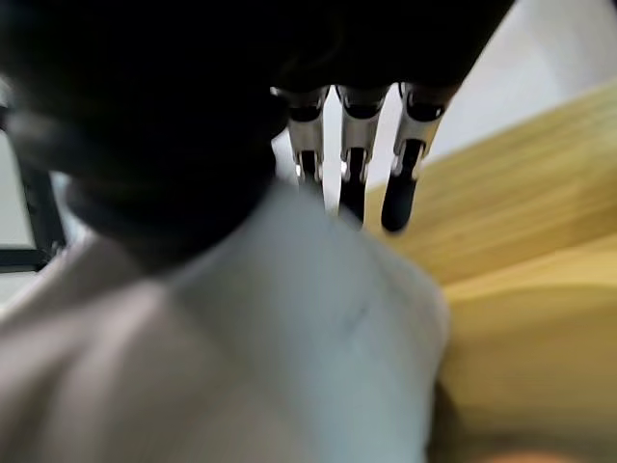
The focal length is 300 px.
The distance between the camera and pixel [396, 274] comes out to 10.4 cm.
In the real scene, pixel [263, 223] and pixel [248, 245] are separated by 0.6 cm, point to point.
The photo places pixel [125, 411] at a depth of 5.1 cm.
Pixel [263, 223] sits 6.7 cm from the camera.
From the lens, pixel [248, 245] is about 6.5 cm away.
